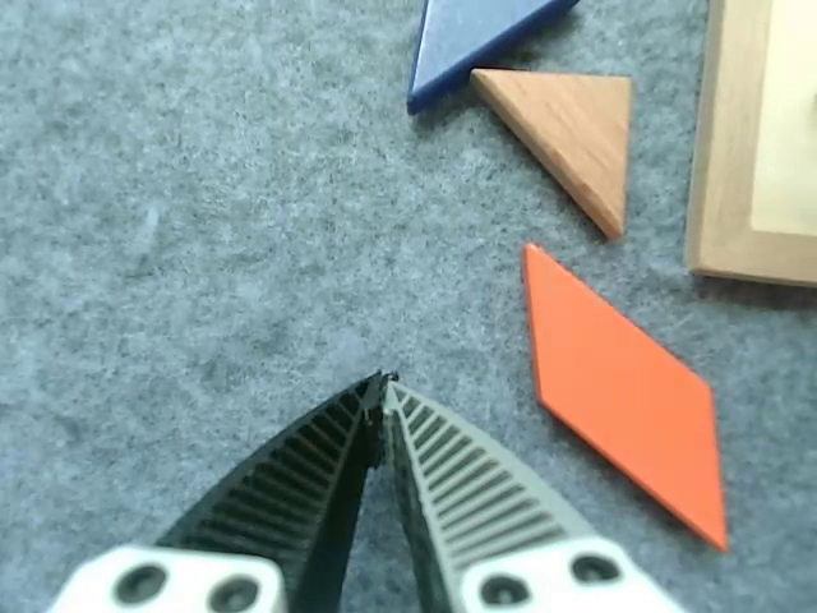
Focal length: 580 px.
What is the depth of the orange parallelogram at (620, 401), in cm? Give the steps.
True size ≈ 2.5 cm
Edges: (588, 442), (664, 349)
Size in the image = √((664 − 588)² + (442 − 349)²) = 120 px
Distance from the camera = focal length × true size / size in the image = 580 × 2.5 / 120 = 12.1 cm
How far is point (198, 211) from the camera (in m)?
0.136
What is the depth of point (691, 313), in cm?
12.9
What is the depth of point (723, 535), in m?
0.118
